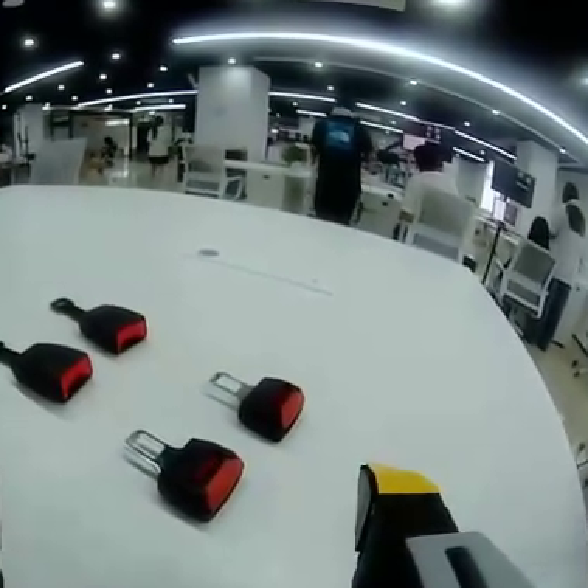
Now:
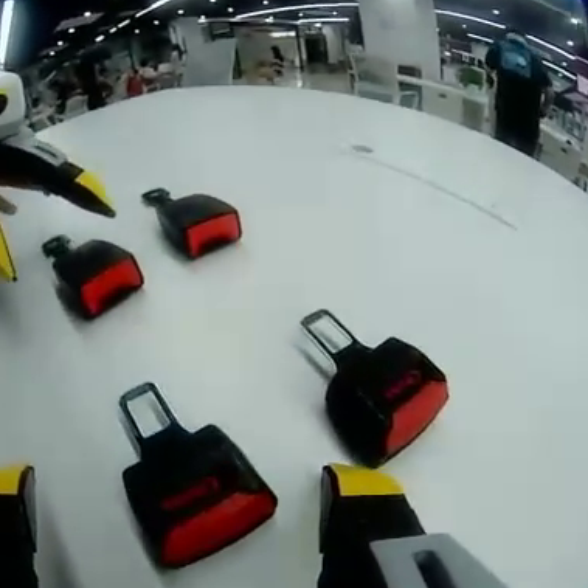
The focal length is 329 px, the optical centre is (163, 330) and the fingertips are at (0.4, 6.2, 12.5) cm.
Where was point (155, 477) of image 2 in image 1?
[179, 468]
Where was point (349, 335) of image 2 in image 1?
[239, 382]
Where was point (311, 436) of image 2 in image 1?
[239, 436]
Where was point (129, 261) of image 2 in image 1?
[84, 358]
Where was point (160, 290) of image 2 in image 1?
[103, 377]
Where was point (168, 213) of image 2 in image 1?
[88, 321]
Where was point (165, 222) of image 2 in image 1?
[86, 328]
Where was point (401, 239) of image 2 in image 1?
[252, 321]
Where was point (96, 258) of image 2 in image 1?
[60, 358]
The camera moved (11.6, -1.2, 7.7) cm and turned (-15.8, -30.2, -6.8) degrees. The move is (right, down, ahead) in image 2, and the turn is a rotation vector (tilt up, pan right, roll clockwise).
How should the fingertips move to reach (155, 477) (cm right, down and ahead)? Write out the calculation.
In image 1: (179, 468)
Lens distortion: small
With the camera's turn undone = (179, 468) rotated by (15.8, 30.2, 6.8) degrees = (353, 394)
Parallax in x = 353 − 155 = 198 px
Pixels from centre = 353 − 163 = 190 px
Depth = (focal length × move right − pixels from centre × move ahead) ÷ parallax = (329 × 11.6 − 190 × 7.7) ÷ 198 = (3816.4 − 1463) ÷ 198 = 2353.4 ÷ 198 = 11.9 cm
Right of the camera ≈ -0.3 cm
Down from the camera ≈ 5.8 cm
From the fingertips = (right, down, depth) − fingertips = (-0.3, 5.8, 11.9) − (0.4, 6.2, 12.5) = (-0.7, -0.4, -0.6) cm
Would closing now pinch that exact spot? yes
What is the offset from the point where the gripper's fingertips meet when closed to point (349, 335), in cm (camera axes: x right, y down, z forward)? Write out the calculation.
In image 1: (239, 382)
Lens distortion: too large to triangulate
Estimated depth ≈ 15.8 cm
Right of the camera ≈ 10.1 cm
Down from the camera ≈ 0.3 cm
From the fingertips = (right, down, depth) − fingertips = (10.1, 0.3, 15.8) − (0.4, 6.2, 12.5) = (9.7, -5.9, 3.3) cm
Would closing now pinch that exact spot? no
